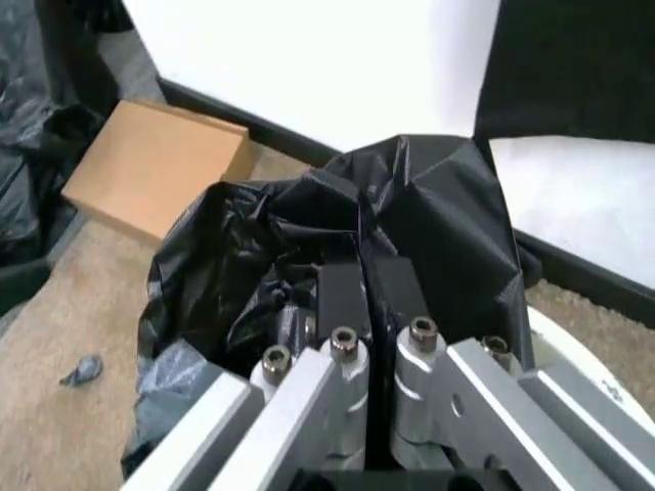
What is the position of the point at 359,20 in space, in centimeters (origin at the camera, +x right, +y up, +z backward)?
(3.9, 18.0, -34.9)

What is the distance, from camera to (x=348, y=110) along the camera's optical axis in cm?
46.1

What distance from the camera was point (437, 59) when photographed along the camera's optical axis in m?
0.332

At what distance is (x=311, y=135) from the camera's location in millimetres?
550

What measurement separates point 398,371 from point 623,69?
0.261 meters

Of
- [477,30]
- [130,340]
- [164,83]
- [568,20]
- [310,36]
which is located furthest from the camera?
[164,83]

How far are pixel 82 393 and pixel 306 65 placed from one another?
49.4 centimetres

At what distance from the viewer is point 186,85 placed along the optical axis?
637mm

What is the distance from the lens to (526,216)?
0.419m

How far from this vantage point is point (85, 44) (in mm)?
704

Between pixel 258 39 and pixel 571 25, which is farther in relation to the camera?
pixel 258 39

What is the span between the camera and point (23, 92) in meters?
0.605

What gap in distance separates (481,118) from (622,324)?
0.331 meters

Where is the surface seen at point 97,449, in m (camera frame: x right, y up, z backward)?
(-0.318, -0.214, -0.468)

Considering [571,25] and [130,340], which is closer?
[571,25]

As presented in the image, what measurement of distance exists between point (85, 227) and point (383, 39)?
597 millimetres

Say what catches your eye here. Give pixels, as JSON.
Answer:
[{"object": "trash bin", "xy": [572, 353]}]

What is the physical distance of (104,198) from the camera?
0.569 m
